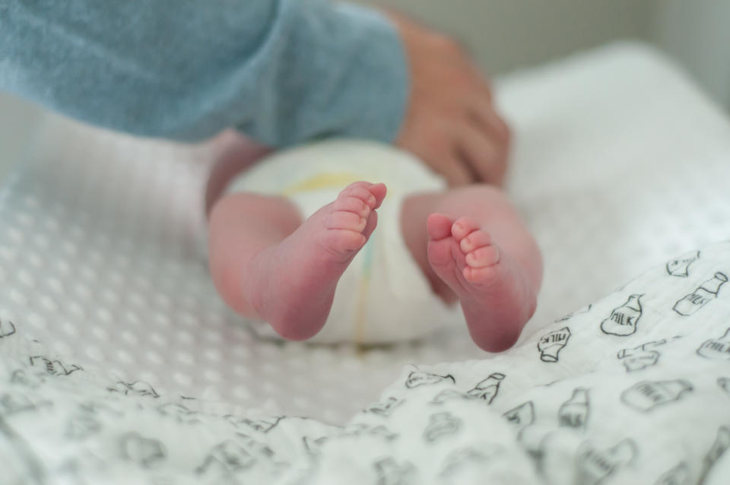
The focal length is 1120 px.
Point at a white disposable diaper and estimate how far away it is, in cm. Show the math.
Location: (385, 256)
Edge pixels: (314, 144), (412, 338)
Apparent span = sqrt((412 - 314)^2 + (338 - 144)^2) = 217 px
Real span ≈ 13.0 cm
Distance from the camera = focal length * real span / apparent span = 1120 * 13.0 / 217 = 67.1 cm
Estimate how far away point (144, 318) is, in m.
0.657
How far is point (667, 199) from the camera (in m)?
0.769
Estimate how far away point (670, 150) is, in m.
0.826
